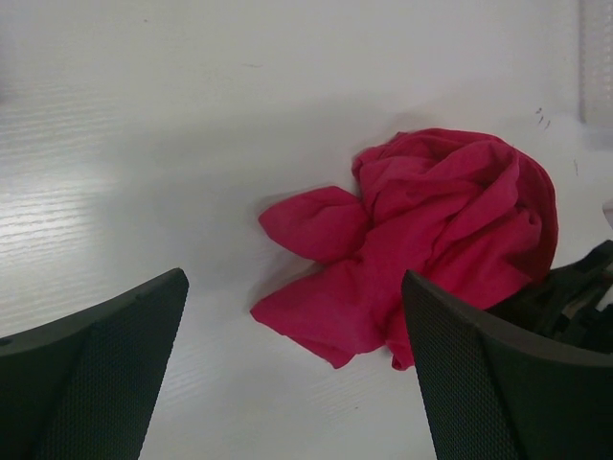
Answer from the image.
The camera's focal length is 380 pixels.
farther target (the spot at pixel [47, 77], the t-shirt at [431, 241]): the t-shirt at [431, 241]
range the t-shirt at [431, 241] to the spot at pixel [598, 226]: 35 centimetres
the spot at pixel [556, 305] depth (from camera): 26 centimetres
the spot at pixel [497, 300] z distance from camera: 31 centimetres
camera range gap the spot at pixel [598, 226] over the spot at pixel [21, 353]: 43 centimetres
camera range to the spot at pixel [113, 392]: 9 centimetres
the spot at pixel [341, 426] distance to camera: 36 centimetres
